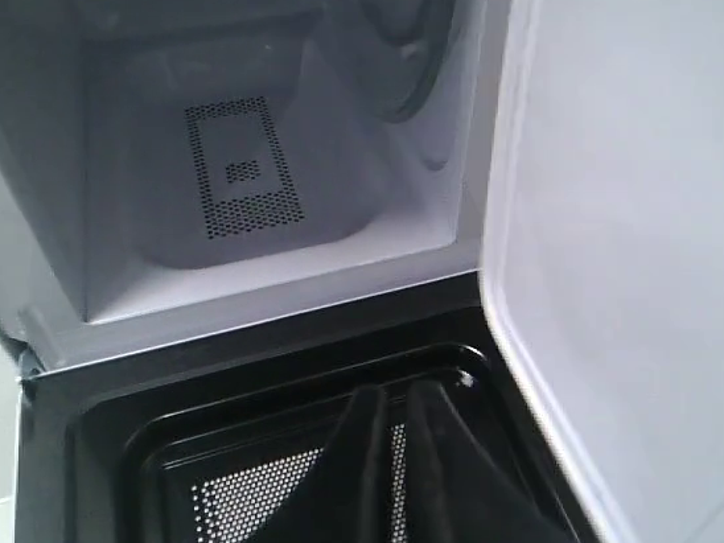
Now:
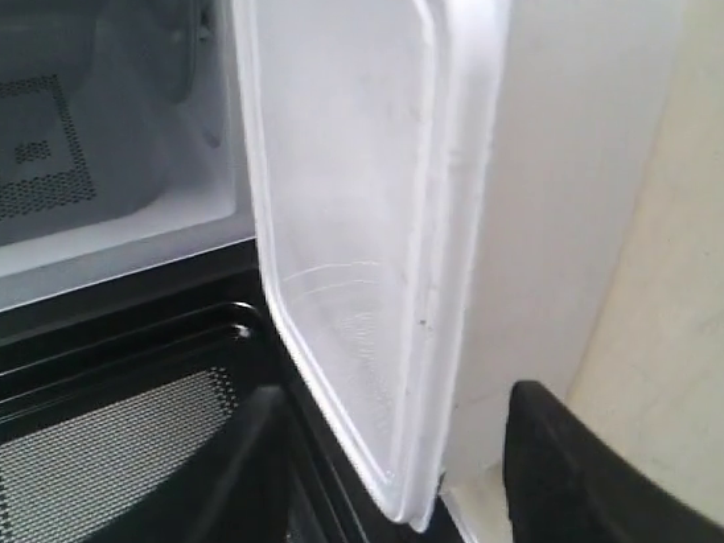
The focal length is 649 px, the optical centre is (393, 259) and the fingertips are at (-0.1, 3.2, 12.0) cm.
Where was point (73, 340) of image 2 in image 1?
[287, 371]
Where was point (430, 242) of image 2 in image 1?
out of view
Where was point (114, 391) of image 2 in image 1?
[327, 432]
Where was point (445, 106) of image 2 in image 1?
out of view
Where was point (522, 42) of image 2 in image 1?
out of view
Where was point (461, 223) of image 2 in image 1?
out of view
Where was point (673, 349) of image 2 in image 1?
out of view
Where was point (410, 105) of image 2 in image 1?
out of view
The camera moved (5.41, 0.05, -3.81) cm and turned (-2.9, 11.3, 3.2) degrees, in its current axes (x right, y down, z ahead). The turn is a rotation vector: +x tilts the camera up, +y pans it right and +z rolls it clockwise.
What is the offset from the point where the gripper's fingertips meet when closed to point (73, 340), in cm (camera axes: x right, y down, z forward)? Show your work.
Same point in image 1: (287, 371)
Lens distortion: small
With the camera's turn undone = (287, 371) rotated by (2.9, -11.3, -3.2) degrees = (157, 352)
Disparity in x = 157 − 73 = 84 px
Pixels from centre = 157 − 393 = -236 px
Depth = (focal length × move right − pixels from centre × move ahead) ÷ disparity = (649 × 5.41 − (-236) × (-3.81)) ÷ 84 = (3511.09 − 899.16) ÷ 84 = 2611.93 ÷ 84 = 31.1 cm
Right of the camera ≈ -15.1 cm
Down from the camera ≈ 3.8 cm
Offset = (right, down, depth) − fingertips = (-15.1, 3.8, 31.1) − (-0.1, 3.2, 12.0) = (-15.0, 0.6, 19.1) cm
Between the fingers? no
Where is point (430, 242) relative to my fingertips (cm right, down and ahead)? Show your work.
Same point in image 1: out of view, so can't triangulate
Depth by eye ≈ 14.1 cm
Right of the camera = (x − centre x) × depth ÷ focal length = (430 − 393) × 14.1 ÷ 649 = 0.8 cm
Down from the camera = (y − centre y) × depth ÷ focal length = (242 − 259) × 14.1 ÷ 649 = -0.4 cm
Offset = (right, down, depth) − fingertips = (0.8, -0.4, 14.1) − (-0.1, 3.2, 12.0) = (0.9, -3.6, 2.1) cm
Between the fingers? no
